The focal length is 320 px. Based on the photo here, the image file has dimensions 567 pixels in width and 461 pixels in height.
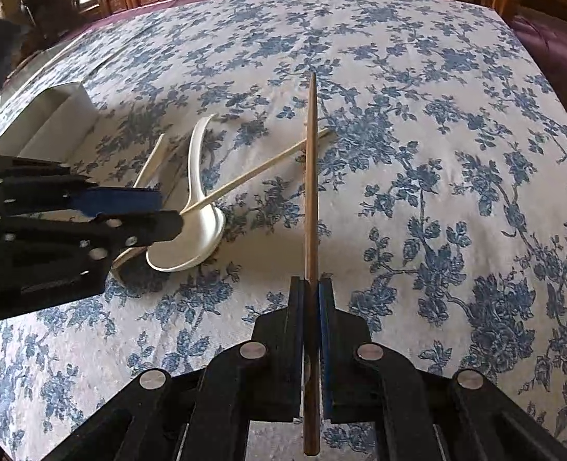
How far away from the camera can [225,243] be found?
0.207 meters

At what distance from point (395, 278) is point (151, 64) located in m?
0.438

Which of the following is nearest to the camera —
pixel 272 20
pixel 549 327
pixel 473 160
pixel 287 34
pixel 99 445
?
pixel 99 445

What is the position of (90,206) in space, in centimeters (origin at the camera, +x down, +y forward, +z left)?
(-1.2, 15.9, 11.1)

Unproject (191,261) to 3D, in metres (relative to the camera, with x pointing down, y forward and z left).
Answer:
(0.019, 0.189, 0.056)

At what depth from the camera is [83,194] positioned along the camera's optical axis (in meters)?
0.155

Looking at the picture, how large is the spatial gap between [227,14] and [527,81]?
1.614 ft

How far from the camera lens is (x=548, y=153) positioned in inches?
8.06

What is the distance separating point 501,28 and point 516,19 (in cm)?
38.0

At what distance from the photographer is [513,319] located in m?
0.146

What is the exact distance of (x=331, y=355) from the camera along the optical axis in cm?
8.0

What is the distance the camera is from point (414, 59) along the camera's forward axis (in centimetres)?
30.4

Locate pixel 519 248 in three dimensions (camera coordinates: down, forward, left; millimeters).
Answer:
(15, 168, -153)

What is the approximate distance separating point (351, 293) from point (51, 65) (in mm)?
877

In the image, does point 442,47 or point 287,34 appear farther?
point 287,34

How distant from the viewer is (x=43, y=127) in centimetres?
25.8

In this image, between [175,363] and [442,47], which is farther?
[442,47]

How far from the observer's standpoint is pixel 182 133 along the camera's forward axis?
0.283 meters

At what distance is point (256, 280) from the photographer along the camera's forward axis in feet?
0.621

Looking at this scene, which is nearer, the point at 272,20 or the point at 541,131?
the point at 541,131

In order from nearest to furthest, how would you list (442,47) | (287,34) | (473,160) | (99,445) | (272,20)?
1. (99,445)
2. (473,160)
3. (442,47)
4. (287,34)
5. (272,20)

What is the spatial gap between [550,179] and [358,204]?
0.167 metres

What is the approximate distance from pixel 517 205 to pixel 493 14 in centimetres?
47.3
